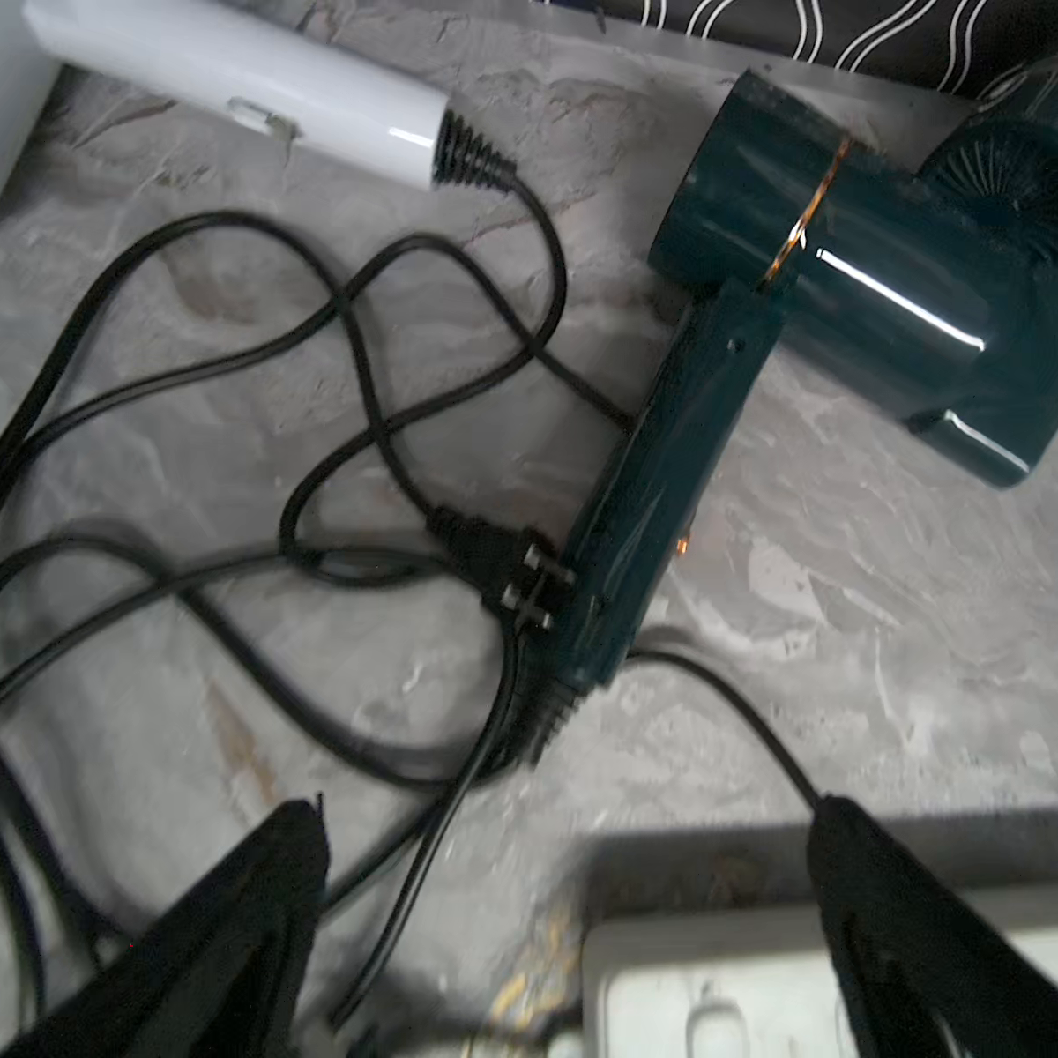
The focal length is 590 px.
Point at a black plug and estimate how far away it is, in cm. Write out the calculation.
Position in the image: (505, 560)
Opposite edges: (473, 516), (553, 620)
Apparent size = sqrt((553 - 473)**2 + (620 - 516)**2) = 131 px
Real size ~ 3.9 cm
Distance = focal length * real size / apparent size = 590 * 3.9 / 131 = 17.6 cm
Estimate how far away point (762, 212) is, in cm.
18.6
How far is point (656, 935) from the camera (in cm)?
17.4
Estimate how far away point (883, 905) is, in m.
0.076
